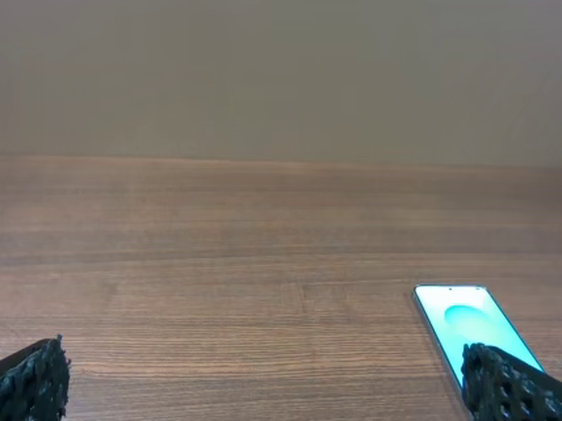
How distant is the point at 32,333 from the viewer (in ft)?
1.043

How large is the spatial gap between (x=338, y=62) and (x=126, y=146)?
12.54 inches

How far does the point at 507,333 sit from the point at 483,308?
0.094ft

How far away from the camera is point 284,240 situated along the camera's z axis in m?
0.454

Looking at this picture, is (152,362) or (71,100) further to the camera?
(71,100)

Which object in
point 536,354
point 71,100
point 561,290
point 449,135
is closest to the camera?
point 536,354

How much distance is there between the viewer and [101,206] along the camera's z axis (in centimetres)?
48.8

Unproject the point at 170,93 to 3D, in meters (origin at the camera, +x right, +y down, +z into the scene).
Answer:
(-0.151, -0.159, 0.576)

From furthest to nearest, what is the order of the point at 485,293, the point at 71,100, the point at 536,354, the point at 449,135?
the point at 449,135, the point at 71,100, the point at 485,293, the point at 536,354

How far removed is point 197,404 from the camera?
276 millimetres

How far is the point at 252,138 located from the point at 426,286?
1.109 ft

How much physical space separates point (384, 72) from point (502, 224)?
9.98 inches

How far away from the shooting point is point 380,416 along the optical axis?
0.279 metres

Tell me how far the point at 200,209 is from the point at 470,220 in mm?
326

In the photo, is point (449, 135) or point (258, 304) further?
point (449, 135)

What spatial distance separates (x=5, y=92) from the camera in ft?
1.821

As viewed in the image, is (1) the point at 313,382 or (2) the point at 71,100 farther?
(2) the point at 71,100

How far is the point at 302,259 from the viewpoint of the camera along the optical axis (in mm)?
427

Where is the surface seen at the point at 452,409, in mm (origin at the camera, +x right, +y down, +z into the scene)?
(116, 135, 287)

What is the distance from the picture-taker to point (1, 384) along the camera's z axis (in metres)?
0.073

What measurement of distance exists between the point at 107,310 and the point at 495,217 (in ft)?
1.494

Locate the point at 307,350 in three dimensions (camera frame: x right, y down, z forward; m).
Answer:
(0.020, 0.107, 0.323)

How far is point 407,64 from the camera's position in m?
0.588
